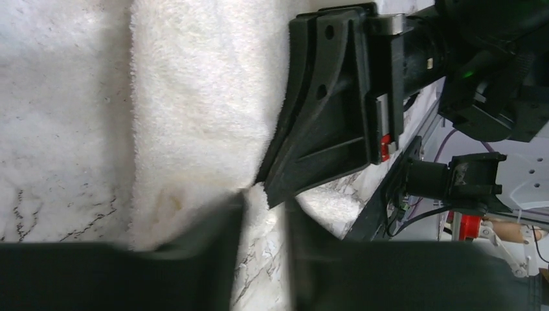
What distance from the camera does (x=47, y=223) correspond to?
11.0 centimetres

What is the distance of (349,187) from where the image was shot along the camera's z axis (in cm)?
32.9

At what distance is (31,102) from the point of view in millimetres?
101

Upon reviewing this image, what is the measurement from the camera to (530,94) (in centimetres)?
20.7

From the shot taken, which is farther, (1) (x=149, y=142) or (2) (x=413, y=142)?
(2) (x=413, y=142)

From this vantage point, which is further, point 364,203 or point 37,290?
point 364,203

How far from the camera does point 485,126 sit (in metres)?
0.230

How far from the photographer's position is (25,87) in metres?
0.100

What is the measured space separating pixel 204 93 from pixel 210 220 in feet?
0.213

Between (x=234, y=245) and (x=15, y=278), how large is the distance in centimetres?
8.0

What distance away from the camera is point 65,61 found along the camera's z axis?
108mm

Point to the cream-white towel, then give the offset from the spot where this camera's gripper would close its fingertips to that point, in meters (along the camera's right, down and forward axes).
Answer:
[194,97], offset (-0.031, -0.047, -0.019)

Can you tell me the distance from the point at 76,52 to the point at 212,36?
56mm

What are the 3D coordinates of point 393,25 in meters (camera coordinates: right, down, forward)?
(0.064, -0.073, 0.151)

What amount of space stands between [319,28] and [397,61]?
0.167 ft

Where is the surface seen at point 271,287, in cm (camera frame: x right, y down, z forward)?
(-0.5, 10.7, 23.5)

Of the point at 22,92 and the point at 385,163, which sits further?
the point at 385,163

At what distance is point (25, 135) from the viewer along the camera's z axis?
101 millimetres
